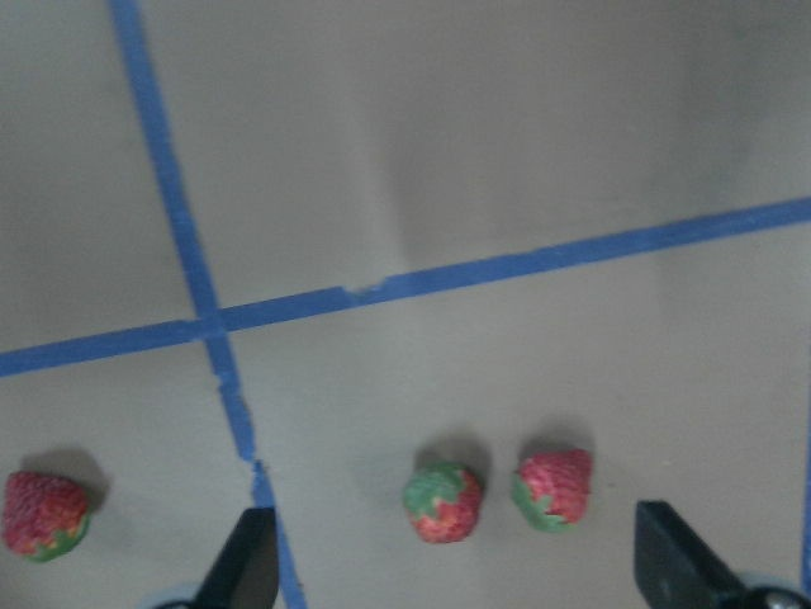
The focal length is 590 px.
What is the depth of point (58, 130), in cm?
20.8
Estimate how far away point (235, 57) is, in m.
0.203
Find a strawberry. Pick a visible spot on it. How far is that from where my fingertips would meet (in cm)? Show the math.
Where the fingertips would meet: at (452, 518), depth ≈ 16.0 cm
Strawberry: at (46, 519), depth ≈ 23.2 cm
Forward = object depth − fingertip depth = 23.2 − 16.0 = 7.2 cm
Right of the fingertips ≈ -15.5 cm
Down from the fingertips ≈ 2.6 cm
Straight-line distance = √(forward² + right² + down²) = √(7.2² + (-15.5)² + 2.6²) = 17.3 cm
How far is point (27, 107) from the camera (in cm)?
20.6
